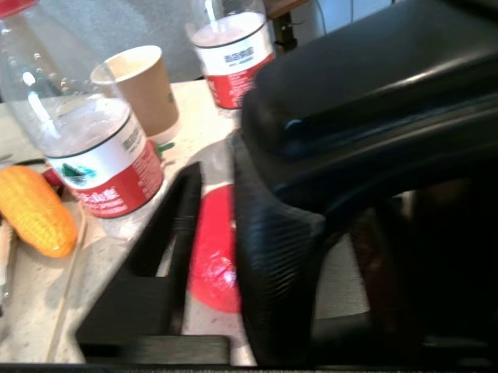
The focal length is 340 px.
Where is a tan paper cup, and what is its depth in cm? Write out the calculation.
Position in the image: (153, 106)
Edge pixels: (129, 49), (175, 134)
Size in pixels = √((175 − 129)² + (134 − 49)²) = 97 px
Physical size ≈ 10.8 cm
Depth = focal length × physical size ÷ size in pixels = 340 × 10.8 ÷ 97 = 37.9 cm
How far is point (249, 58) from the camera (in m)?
0.272
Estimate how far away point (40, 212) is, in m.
0.316
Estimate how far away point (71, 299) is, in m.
0.295
